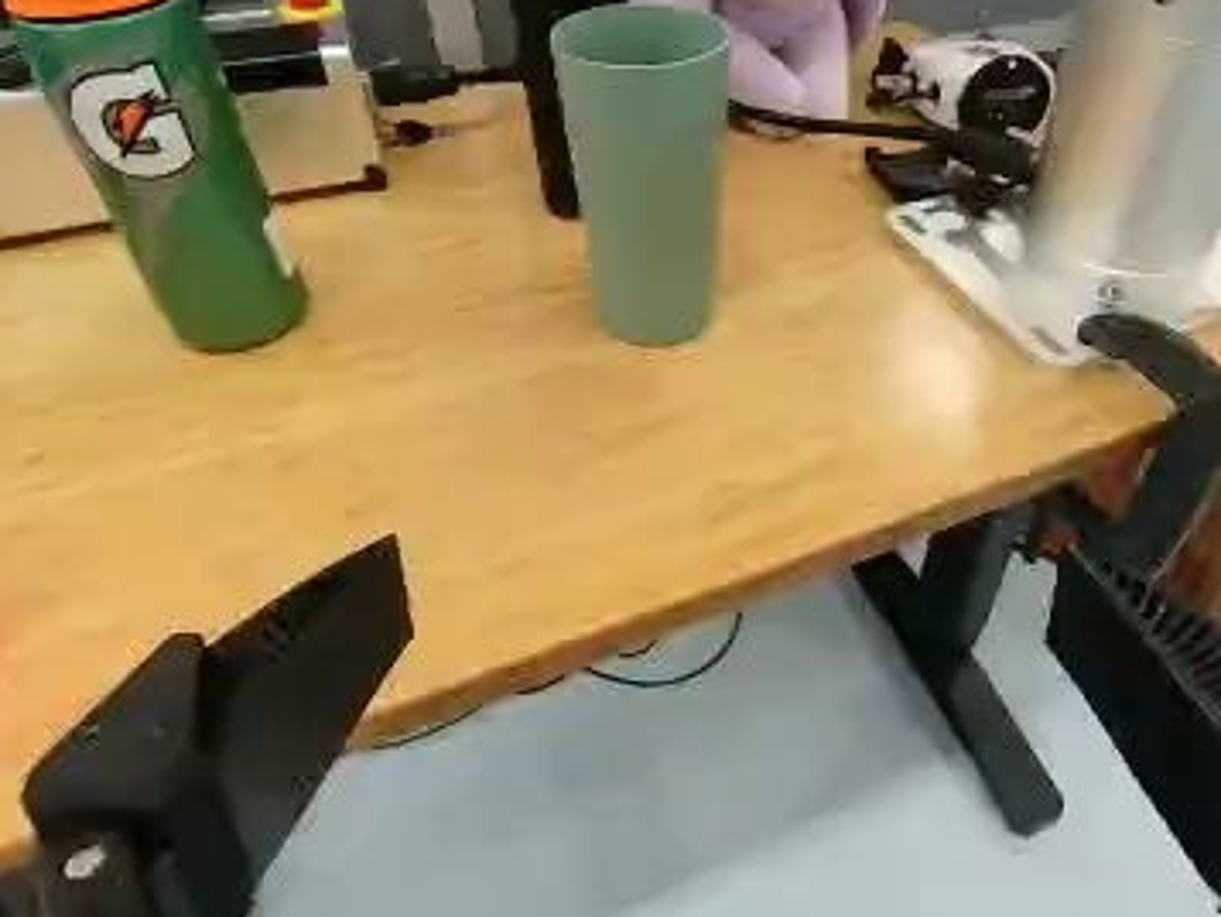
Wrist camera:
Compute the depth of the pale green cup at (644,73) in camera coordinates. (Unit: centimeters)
35.9 centimeters
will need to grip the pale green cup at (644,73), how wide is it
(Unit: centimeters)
7.1 centimeters
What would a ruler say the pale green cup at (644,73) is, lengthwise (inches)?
7.0 inches
